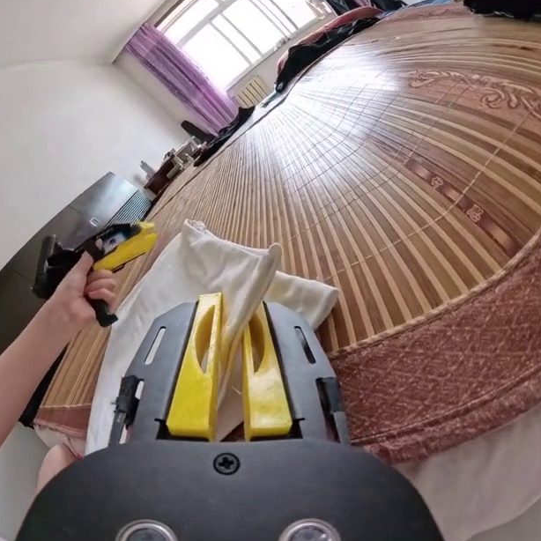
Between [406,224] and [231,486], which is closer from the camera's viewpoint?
[231,486]

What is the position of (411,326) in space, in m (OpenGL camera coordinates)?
(0.087, -0.034, -0.139)

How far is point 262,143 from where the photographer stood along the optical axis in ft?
2.452

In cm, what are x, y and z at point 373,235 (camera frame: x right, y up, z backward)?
(9.1, 3.0, -21.1)

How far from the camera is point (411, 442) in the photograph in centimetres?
9.7

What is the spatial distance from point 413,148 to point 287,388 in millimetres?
271

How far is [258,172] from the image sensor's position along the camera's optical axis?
0.573m

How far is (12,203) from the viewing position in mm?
1346

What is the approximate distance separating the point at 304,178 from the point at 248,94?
15.686ft

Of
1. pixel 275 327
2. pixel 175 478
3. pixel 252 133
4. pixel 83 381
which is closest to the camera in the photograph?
pixel 175 478

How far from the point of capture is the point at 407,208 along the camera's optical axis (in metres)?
0.201

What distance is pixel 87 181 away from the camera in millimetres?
2126

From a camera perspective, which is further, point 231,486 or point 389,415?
point 389,415

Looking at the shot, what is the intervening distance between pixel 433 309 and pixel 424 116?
0.228 metres

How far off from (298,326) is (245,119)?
1.826 m

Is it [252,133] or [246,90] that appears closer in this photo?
[252,133]

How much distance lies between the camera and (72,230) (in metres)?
1.739

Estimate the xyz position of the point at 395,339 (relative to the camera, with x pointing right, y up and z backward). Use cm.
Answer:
(7.7, -4.2, -14.1)

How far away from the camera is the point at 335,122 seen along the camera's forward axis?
43.7 cm

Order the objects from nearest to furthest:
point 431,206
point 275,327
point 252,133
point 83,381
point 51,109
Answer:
1. point 275,327
2. point 431,206
3. point 83,381
4. point 252,133
5. point 51,109

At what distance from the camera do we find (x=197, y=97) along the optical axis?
3.884 metres

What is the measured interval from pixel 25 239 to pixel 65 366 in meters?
1.510

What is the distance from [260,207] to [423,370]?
36.8 cm
